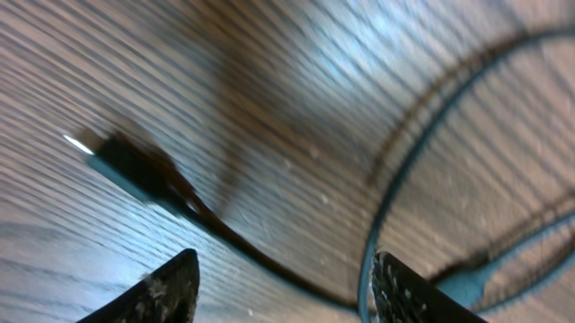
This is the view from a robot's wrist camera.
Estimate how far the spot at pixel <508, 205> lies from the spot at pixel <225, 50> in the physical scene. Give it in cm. 12 centimeters
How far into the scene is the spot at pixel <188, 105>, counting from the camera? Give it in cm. 9 centimeters
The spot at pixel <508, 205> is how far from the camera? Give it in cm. 12 centimeters
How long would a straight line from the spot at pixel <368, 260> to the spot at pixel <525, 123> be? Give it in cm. 8 centimeters
